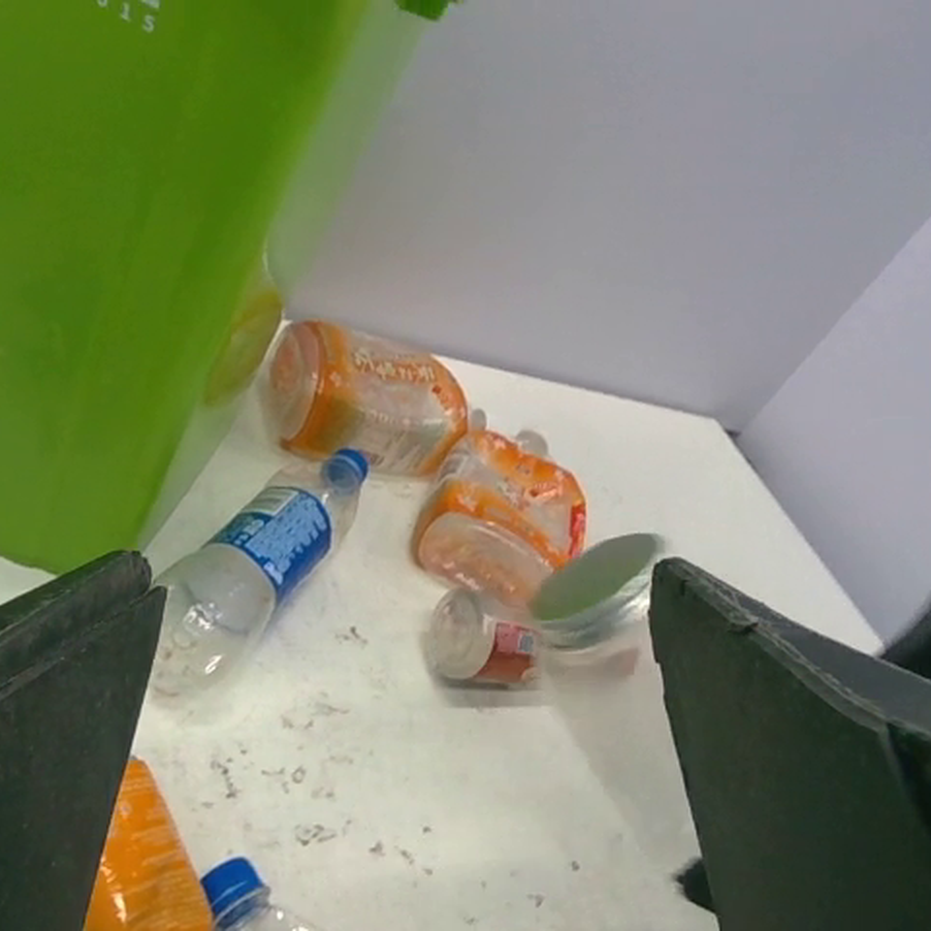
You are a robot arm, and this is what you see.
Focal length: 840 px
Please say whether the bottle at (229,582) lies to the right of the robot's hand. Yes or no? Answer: no
